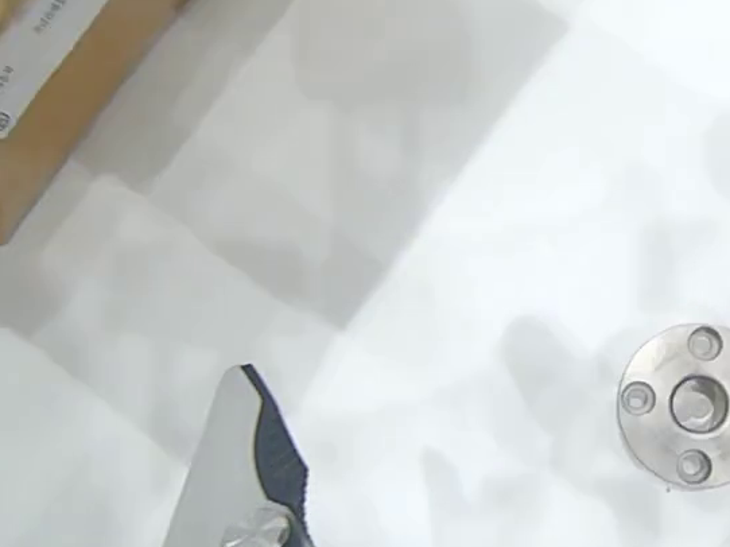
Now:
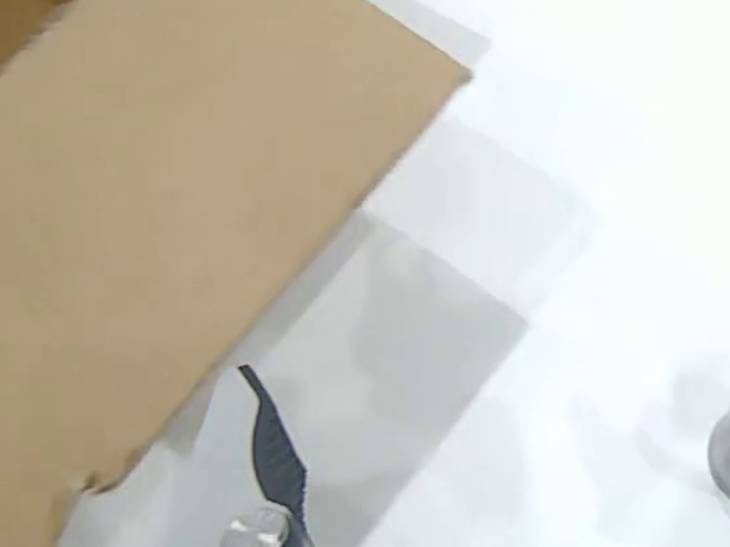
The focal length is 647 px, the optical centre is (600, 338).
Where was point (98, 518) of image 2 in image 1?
[44, 261]
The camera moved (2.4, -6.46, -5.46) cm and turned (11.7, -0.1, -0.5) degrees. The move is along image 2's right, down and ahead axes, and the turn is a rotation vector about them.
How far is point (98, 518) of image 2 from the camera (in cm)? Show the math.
Match in image 1: (44, 261)
Lens distortion: too large to triangulate
Depth by eye ~ 30.2 cm
